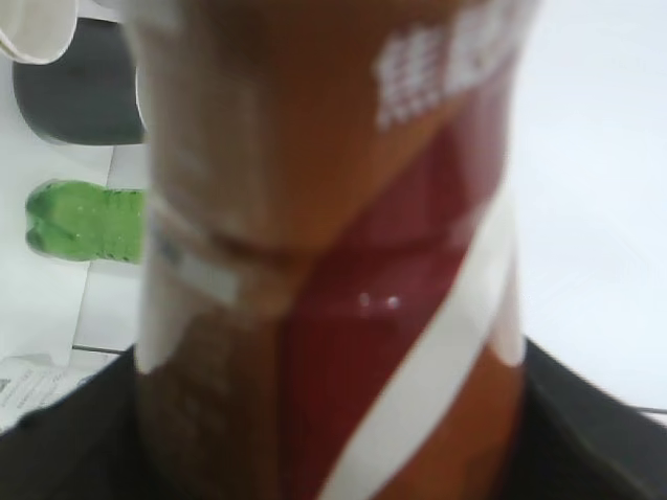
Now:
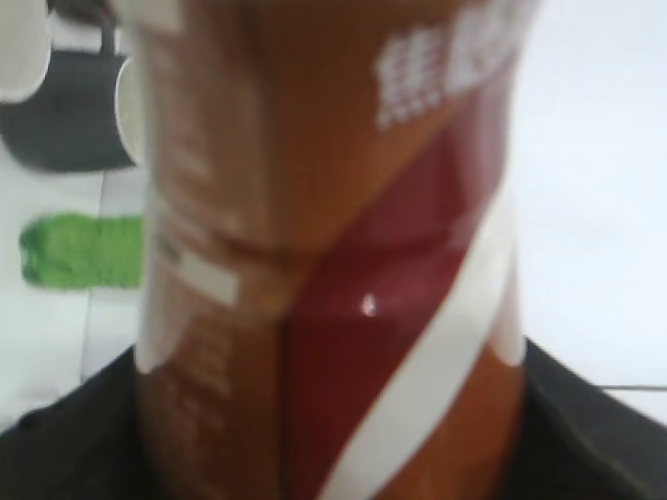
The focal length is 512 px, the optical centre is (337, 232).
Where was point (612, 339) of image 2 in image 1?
[638, 328]
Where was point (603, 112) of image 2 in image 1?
[613, 98]
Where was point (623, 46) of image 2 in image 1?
[629, 30]
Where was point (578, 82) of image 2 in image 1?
[585, 69]
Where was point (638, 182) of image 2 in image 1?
[654, 167]
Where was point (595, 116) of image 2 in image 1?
[605, 103]
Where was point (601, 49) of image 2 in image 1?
[606, 35]
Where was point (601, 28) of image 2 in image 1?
[605, 14]
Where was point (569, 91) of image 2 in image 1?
[576, 79]
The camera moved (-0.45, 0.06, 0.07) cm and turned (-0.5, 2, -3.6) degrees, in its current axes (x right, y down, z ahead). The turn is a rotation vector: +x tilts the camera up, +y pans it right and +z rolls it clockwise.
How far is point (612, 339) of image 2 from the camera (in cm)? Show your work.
Match in image 1: (638, 328)
Lens distortion: small
With the camera's turn undone = (638, 328) rotated by (0.5, -2, 3.6) degrees = (608, 339)
Shift in x = 608 - 612 = -4 px, too small to triangulate
Estimated depth ≈ 54.1 cm
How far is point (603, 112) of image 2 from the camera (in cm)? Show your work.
Match in image 1: (613, 98)
Lens distortion: small
With the camera's turn undone = (613, 98) rotated by (0.5, -2, 3.6) degrees = (599, 112)
Shift in x = 599 - 603 = -4 px, too small to triangulate
Estimated depth ≈ 53.1 cm
